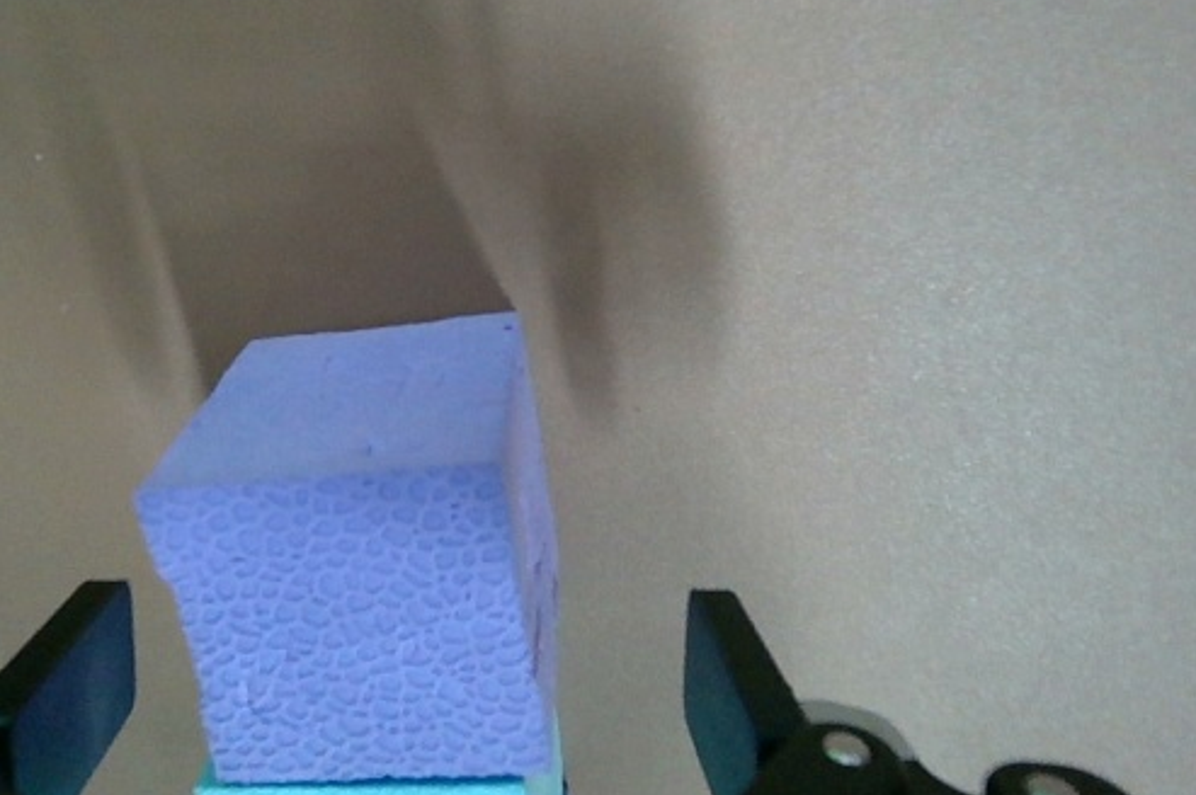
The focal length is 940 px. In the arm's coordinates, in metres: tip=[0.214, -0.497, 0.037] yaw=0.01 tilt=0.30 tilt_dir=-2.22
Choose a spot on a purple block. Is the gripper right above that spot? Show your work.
Purple block: at (348, 519)
Spot straight below the gripper: (412, 637)
Offset right in the image ≈ -0.004 m
Offset up in the image ≈ 0.033 m
Image right, in the arm's axes = (cos(yaw), sin(yaw)) = (cos(0.01), sin(0.01)) = (1.000, 0.010)
Image up, in the arm's axes = (-sin(yaw), cos(yaw)) = (-0.010, 1.000)
Move = offset right · image right + offset up · image up = -0.004 · (1.000, 0.010) + 0.033 · (-0.010, 1.000) = (-0.004, 0.033) m
Goal = tip + move = (0.214, -0.497) + (-0.004, 0.033) = (0.210, -0.464) m
Length of the move = √((-0.004)² + 0.033²) = 0.033 m
Lined up (within 0.02 m)? 0.033 ≥ 0.02, so no
